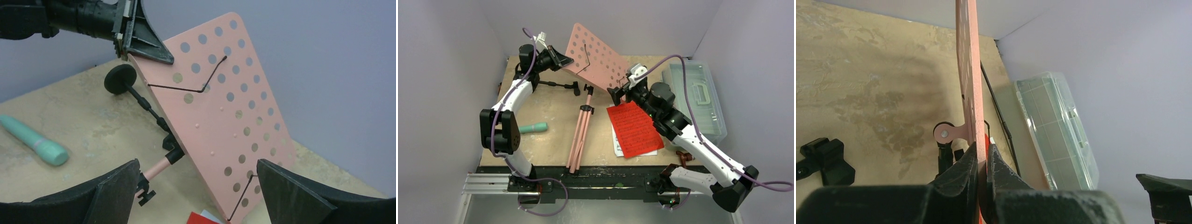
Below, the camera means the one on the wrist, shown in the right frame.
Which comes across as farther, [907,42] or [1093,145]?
[1093,145]

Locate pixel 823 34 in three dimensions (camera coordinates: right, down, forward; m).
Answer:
(-0.288, -0.131, 0.331)

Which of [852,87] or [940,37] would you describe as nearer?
[852,87]

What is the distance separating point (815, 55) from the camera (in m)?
0.314

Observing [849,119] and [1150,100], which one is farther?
[1150,100]

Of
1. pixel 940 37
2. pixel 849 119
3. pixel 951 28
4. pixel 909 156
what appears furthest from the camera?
pixel 951 28

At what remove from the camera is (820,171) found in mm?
275

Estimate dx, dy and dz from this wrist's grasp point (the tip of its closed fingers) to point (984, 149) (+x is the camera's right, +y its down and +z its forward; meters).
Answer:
(0.000, -0.004, -0.034)

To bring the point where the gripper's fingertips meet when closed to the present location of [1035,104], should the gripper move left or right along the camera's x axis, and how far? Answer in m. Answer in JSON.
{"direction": "right", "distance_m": 0.125}

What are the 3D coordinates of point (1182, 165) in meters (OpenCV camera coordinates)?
(0.613, 0.175, 0.658)

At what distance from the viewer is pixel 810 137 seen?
0.280m

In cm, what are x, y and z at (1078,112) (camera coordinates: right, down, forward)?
(32.3, 0.0, 79.5)

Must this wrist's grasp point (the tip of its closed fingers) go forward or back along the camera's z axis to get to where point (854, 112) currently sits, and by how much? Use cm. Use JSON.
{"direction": "forward", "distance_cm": 18.6}

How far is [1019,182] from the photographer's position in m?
0.079

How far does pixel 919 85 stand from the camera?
45.9 centimetres

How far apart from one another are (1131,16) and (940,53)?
2.047 feet

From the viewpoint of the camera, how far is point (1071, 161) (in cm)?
58.4

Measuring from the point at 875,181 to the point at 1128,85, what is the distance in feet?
2.561

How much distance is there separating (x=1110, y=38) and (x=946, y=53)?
1.837 feet

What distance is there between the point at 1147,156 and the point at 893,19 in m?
0.886

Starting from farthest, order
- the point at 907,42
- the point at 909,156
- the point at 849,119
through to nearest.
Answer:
the point at 907,42 → the point at 909,156 → the point at 849,119

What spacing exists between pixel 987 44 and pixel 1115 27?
1.485ft

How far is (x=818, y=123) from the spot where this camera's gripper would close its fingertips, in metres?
0.291

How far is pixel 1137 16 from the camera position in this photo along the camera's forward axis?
644mm

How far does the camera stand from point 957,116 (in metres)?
0.529

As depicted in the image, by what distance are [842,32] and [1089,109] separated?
769 millimetres

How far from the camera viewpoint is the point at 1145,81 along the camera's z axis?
668mm
